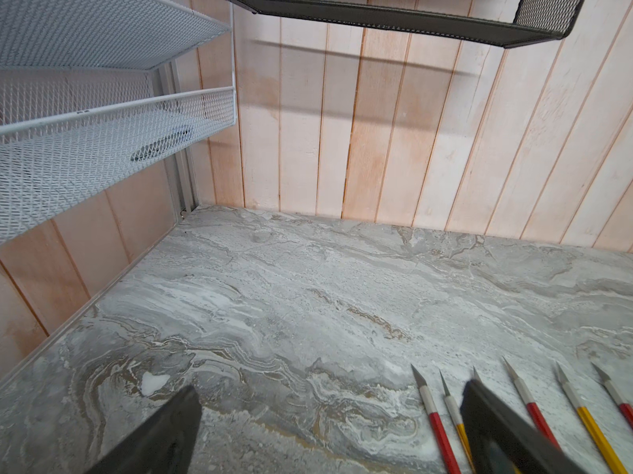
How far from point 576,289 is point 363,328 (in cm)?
32.2

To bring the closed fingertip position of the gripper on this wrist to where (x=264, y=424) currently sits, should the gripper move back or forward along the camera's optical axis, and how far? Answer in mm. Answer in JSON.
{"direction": "forward", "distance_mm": 103}

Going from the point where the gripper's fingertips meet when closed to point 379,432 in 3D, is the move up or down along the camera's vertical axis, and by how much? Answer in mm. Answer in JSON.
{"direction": "down", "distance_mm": 86}

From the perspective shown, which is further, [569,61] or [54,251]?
[569,61]

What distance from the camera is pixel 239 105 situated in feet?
1.449

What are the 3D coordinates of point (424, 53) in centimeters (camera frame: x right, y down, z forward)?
(15.9, -25.0, 38.4)

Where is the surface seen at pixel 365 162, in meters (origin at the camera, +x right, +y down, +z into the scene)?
(0.086, -0.120, 0.460)

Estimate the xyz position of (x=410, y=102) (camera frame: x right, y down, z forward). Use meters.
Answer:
(0.148, -0.197, 0.413)

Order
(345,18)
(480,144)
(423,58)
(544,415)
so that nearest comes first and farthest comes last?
(544,415) < (345,18) < (423,58) < (480,144)

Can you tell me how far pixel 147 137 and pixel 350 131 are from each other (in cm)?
29.1

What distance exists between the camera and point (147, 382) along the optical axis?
22.0cm

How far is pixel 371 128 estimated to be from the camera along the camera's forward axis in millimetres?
434

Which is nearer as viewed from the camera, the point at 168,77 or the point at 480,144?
the point at 168,77

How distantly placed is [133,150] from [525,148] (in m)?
0.537

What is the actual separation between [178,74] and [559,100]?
580mm

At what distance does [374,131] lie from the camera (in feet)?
1.431

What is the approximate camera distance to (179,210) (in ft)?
1.498

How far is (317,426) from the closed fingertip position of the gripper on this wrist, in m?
0.131

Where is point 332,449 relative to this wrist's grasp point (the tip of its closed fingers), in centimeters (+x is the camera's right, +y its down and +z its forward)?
(0.7, 8.9, 9.1)

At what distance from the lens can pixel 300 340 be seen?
0.854ft

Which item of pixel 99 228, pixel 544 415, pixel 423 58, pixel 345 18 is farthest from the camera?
pixel 423 58

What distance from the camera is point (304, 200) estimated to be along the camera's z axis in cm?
50.1

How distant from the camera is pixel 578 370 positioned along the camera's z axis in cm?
24.5

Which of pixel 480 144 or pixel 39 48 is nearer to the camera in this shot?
pixel 39 48

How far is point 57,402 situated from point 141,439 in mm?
208

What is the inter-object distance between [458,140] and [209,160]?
42.7 cm

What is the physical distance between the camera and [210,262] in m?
0.353
